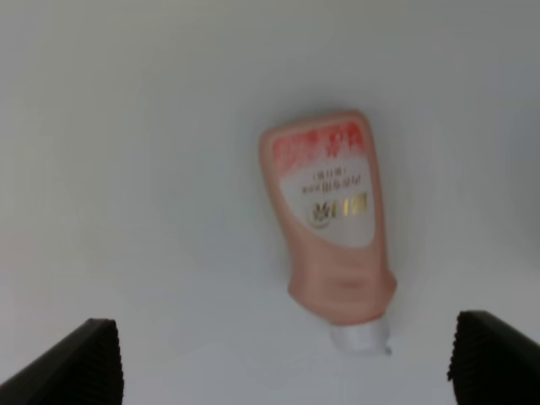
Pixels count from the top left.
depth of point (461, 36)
25.3 cm
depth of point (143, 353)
26.5 cm
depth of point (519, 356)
9.5 cm
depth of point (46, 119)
25.6 cm
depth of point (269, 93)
25.5 cm
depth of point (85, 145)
25.7 cm
